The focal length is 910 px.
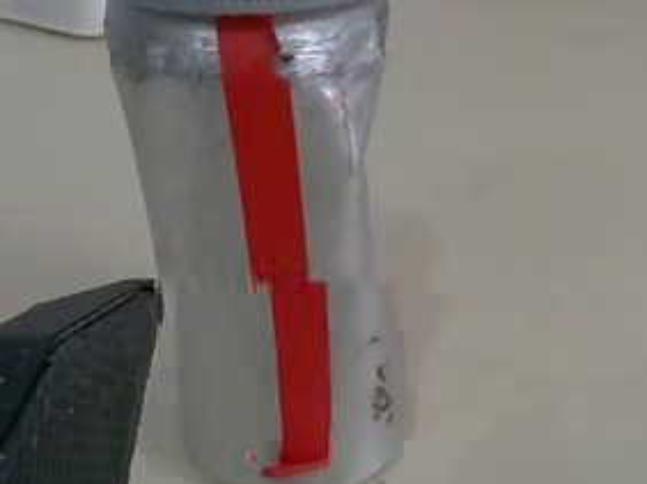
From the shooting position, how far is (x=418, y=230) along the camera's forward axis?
0.255 meters

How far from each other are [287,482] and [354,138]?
69mm

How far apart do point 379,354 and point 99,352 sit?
0.091 metres

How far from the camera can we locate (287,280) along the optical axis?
15.0cm

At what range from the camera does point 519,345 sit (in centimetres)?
21.2

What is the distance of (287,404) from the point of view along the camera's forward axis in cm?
16.3

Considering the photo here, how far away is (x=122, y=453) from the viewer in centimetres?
9.3

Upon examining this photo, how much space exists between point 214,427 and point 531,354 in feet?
0.262

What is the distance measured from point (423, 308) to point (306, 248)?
0.275 feet

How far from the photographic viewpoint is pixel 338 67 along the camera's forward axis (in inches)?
5.31

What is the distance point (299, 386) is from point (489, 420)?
51mm

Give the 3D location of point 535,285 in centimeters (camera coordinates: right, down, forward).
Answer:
(5.5, 1.1, 23.2)

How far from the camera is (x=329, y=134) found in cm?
13.9

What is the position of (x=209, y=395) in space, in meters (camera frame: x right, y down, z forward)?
(-0.020, 0.028, 0.166)

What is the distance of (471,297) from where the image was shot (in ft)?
0.750

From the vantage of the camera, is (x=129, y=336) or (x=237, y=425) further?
(x=237, y=425)

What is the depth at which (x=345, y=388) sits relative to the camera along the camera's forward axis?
0.166 m

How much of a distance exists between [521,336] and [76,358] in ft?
0.499

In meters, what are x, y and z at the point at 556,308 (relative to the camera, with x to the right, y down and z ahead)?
(0.058, 0.017, 0.224)
